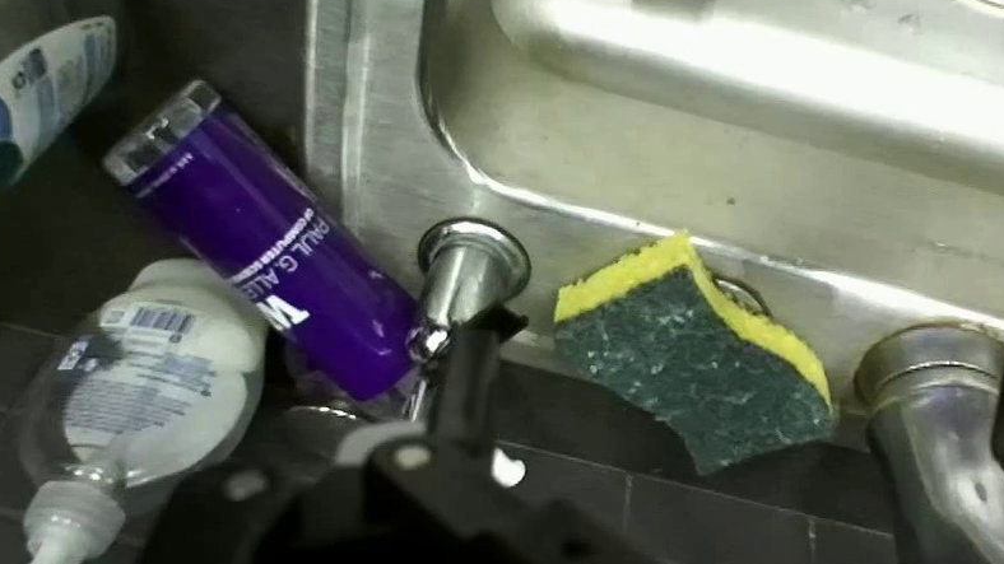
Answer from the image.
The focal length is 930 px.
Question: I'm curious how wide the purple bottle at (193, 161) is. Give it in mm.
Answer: I'd estimate 42 millimetres.

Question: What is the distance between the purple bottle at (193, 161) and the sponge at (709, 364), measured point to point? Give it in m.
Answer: They're about 0.207 metres apart.

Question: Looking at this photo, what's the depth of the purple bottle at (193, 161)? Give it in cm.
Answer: Close to 32.5 centimetres.

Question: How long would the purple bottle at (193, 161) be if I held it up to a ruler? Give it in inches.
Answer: I make the purple bottle at (193, 161) about 5.2 inches.

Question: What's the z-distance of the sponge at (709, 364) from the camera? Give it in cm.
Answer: About 37.5 centimetres.

